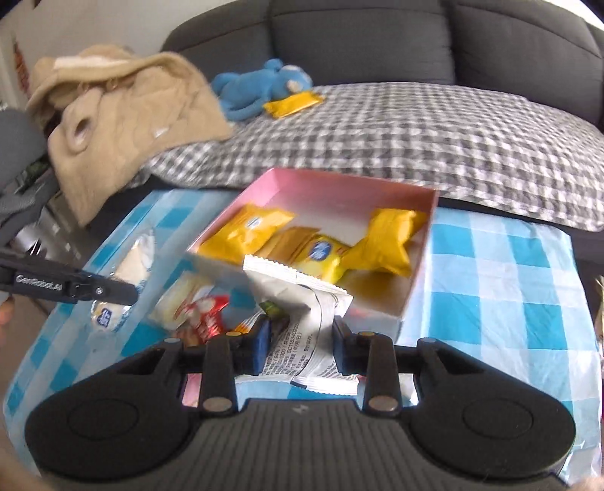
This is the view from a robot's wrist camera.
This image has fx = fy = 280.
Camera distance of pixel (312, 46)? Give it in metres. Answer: 0.715 metres.
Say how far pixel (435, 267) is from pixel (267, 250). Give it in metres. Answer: 0.201 metres.
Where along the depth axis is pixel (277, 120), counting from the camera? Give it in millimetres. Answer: 568 millimetres.
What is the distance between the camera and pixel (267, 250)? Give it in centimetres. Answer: 34.2 centimetres.
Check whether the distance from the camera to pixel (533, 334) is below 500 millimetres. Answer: Yes.
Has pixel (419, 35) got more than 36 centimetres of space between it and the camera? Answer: Yes.
